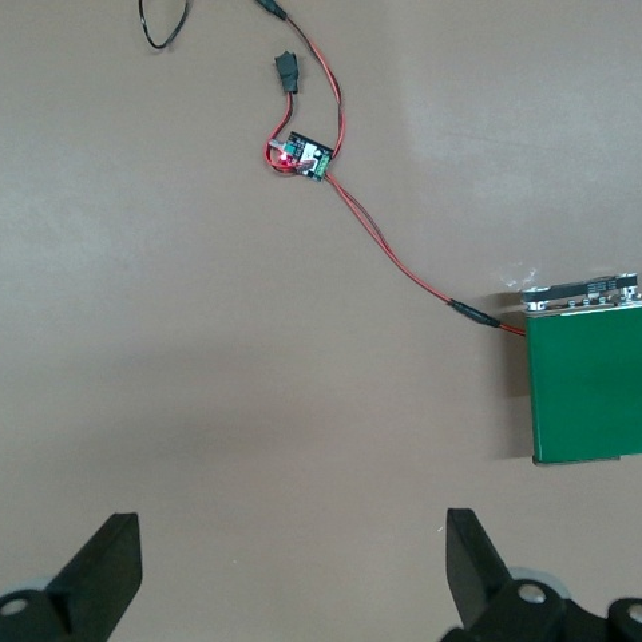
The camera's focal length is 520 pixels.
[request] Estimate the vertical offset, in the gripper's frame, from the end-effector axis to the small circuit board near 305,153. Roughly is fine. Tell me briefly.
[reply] Just 21cm up.
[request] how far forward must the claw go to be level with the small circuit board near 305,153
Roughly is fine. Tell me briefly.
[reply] Around 39cm forward.
